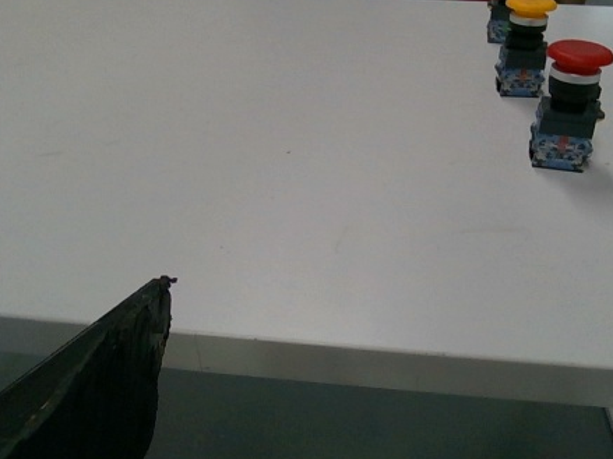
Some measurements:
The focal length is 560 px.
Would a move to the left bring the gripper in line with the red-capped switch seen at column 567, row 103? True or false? false
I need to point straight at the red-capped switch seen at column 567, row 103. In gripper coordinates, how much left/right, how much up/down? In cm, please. right 12.2 and down 6.0
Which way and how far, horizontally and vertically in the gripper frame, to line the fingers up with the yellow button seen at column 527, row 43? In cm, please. right 13.1 and down 6.0
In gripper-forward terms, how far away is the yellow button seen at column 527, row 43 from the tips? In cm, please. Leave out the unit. 35.2
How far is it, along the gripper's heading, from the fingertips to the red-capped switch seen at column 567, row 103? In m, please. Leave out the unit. 0.231
